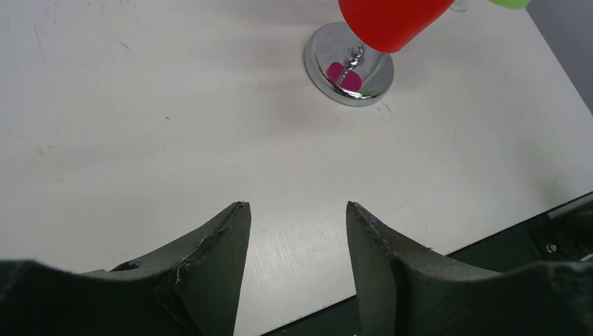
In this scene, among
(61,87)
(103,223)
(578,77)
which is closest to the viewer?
(103,223)

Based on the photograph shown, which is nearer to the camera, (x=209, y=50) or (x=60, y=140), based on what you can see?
(x=60, y=140)

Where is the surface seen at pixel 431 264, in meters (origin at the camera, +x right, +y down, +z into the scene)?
(0.032, 0.023, 0.073)

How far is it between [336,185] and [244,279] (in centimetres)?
16.6

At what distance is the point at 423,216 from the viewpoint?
0.43 m

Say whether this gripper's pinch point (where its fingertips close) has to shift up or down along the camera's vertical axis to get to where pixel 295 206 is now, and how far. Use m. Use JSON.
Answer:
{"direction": "down", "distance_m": 0.026}

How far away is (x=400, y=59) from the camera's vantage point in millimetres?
523

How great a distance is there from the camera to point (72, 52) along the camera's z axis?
370mm

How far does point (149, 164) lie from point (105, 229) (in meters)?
0.08

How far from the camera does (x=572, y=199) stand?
0.53 metres

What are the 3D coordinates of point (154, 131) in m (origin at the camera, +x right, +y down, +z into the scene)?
(-0.177, -0.047, 0.365)

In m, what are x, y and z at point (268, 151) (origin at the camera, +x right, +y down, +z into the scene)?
(-0.042, -0.025, 0.398)

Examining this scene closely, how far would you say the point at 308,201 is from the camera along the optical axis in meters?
0.39

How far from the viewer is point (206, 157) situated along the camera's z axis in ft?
1.22

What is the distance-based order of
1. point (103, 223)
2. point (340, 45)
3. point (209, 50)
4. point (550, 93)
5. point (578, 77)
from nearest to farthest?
point (103, 223) < point (209, 50) < point (340, 45) < point (550, 93) < point (578, 77)

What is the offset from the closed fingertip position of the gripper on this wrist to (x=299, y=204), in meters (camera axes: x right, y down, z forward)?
(0.000, 0.023, 0.236)

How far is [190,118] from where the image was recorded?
0.38 metres

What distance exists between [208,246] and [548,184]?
634 millimetres

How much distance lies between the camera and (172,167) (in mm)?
357

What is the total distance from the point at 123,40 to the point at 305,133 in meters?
0.27

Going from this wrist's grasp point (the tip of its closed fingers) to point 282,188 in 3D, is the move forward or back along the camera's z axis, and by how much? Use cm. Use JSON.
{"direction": "forward", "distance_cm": 23.6}

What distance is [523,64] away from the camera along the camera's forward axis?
0.62 metres

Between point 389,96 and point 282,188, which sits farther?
point 389,96

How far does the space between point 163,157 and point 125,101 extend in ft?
0.28

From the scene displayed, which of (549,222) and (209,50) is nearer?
(209,50)

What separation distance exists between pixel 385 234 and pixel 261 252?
0.900ft

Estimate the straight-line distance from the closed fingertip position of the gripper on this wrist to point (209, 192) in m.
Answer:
0.24
